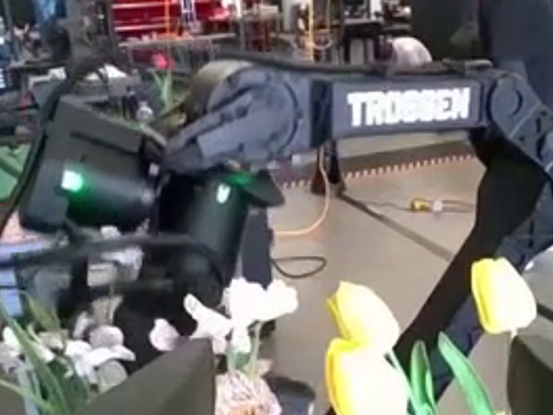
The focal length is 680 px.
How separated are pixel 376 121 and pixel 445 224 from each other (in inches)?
128.99

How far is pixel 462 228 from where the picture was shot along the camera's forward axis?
3.527 meters

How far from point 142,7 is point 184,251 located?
417.3 centimetres

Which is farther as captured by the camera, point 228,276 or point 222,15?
point 222,15

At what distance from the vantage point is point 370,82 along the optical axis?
428 millimetres

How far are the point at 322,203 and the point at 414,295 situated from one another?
4.457 feet

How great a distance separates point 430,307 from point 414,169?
13.598 ft

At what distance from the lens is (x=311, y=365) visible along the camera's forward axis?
94.44 inches

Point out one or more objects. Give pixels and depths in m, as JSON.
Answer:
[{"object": "flowers", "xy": [368, 386], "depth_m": 0.301}]

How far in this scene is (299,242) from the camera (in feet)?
11.525

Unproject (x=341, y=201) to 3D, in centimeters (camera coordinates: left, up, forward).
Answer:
(-39.4, 3.4, 411.9)

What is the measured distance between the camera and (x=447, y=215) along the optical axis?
3743 mm

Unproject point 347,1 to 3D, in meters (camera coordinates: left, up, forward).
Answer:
(-0.462, 1.326, 4.468)

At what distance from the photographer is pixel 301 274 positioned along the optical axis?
316.1 centimetres

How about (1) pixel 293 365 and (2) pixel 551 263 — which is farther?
(2) pixel 551 263

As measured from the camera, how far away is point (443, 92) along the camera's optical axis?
1.452 feet

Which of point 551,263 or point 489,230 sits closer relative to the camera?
point 489,230

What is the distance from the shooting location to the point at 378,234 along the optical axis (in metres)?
3.557
